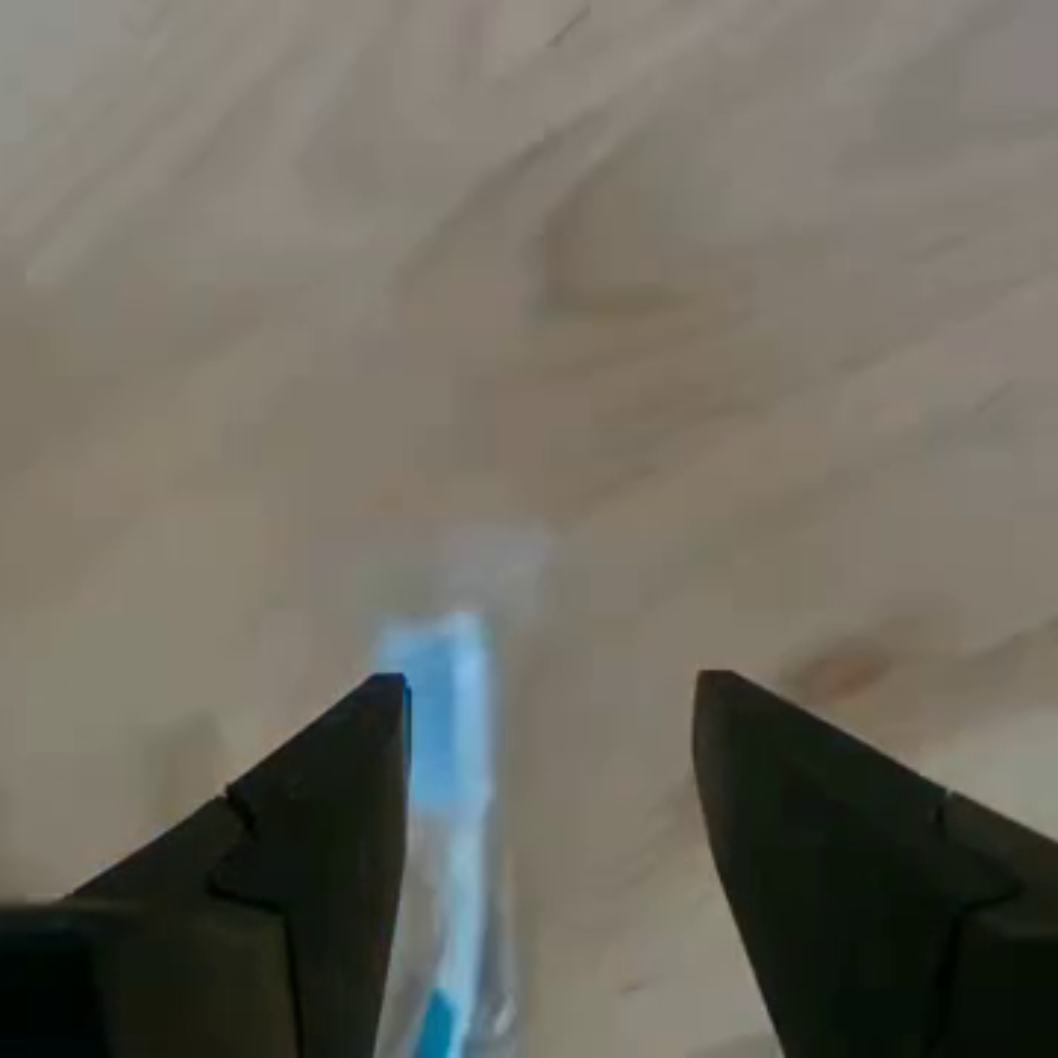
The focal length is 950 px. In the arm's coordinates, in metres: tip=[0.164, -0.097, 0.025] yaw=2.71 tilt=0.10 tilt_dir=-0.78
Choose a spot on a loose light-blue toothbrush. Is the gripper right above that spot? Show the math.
Loose light-blue toothbrush: at (448, 706)
Where the gripper would land: (547, 587)
Error right in the picture ~ -0.015 m
Error up in the picture ~ -0.020 m
Picture right, in the arm's axes = (cos(yaw), sin(yaw)) = (cos(2.71), sin(2.71)) = (-0.908, 0.418)
Picture up, in the arm's axes = (-sin(yaw), cos(yaw)) = (-0.418, -0.908)
Move = error right * picture right + error up * picture up = -0.015 * (-0.908, 0.418) + (-0.020) * (-0.418, -0.908) = (0.022, 0.012) m
New position = tip + move = (0.164, -0.097) + (0.022, 0.012) = (0.186, -0.085) m
Length of the move = sqrt(0.022**2 + 0.012**2) = 0.025 m
Lined up (within 0.02 m)? 0.025 >= 0.02, so no
